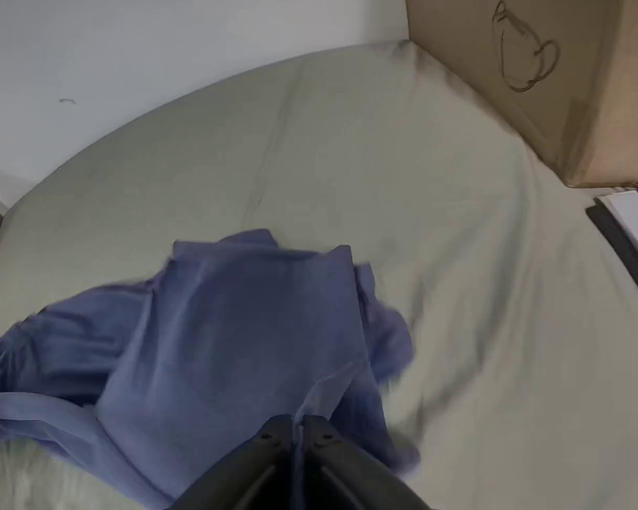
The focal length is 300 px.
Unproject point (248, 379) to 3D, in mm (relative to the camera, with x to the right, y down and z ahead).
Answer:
(-51, 91, 202)

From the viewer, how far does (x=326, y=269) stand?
25.3cm

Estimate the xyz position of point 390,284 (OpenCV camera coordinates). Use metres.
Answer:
(0.059, 0.023, 0.243)

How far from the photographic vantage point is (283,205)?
0.320 meters

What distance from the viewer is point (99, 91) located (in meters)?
0.600

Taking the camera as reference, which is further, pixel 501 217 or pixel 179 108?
pixel 179 108

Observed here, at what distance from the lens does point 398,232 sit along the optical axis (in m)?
0.272

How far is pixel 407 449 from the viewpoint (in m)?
0.166

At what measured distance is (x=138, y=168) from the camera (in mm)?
470

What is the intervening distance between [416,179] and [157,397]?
32.6 cm

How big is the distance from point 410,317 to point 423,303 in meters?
0.016

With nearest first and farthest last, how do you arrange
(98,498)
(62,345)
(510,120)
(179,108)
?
(98,498) → (62,345) → (510,120) → (179,108)

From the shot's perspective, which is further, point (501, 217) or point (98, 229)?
point (98, 229)

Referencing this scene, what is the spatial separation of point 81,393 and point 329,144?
16.16 inches

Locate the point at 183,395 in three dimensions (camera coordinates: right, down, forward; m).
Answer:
(-0.106, 0.109, 0.200)

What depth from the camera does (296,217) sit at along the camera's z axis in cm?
30.5

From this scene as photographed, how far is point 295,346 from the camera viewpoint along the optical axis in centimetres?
21.2

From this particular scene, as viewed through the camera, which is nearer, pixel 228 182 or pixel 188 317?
pixel 188 317

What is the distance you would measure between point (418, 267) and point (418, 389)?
0.102 metres

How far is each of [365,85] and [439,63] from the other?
0.191 metres

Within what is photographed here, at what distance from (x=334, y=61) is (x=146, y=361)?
0.651 meters

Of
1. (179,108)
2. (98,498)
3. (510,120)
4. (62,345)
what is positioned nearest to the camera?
(98,498)

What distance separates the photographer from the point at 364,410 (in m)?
0.179
